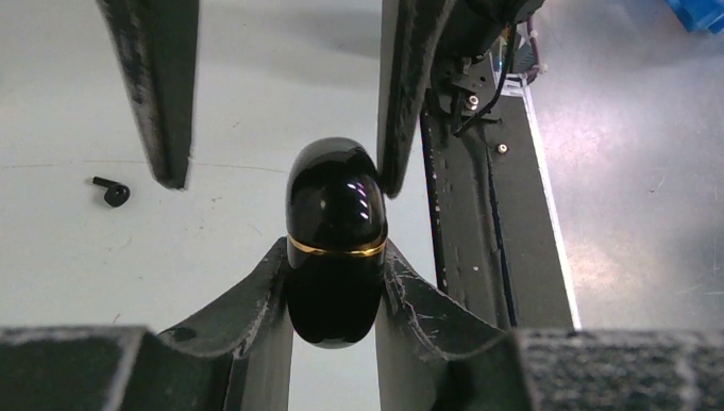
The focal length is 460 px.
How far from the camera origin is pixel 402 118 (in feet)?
0.36

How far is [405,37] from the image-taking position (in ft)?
0.33

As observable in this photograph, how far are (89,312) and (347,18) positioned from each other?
359 mm

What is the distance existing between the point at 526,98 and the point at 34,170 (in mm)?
465

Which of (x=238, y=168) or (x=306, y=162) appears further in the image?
(x=238, y=168)

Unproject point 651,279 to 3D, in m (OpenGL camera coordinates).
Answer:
(0.280, -0.071, -0.454)

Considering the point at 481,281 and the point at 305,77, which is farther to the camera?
the point at 305,77

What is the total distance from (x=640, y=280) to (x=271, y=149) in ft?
1.22

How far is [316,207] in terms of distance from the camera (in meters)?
0.10

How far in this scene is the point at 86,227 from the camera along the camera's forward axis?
0.32 meters

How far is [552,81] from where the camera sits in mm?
526

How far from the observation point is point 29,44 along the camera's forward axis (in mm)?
357

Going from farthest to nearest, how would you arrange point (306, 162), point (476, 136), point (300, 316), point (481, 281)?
point (476, 136), point (481, 281), point (306, 162), point (300, 316)

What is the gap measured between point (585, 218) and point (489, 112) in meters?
0.14

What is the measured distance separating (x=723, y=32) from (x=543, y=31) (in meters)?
0.33

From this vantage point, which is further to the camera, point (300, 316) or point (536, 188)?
point (536, 188)

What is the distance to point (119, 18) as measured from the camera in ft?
0.31

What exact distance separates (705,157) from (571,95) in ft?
0.60

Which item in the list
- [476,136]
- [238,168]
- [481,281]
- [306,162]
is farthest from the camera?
[476,136]

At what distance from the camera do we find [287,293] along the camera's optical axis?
0.348ft

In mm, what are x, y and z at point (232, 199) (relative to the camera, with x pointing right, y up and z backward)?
(-104, 5, -361)

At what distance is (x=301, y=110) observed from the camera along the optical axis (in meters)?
0.41

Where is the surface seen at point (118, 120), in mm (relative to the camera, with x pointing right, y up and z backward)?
(-196, 68, -357)
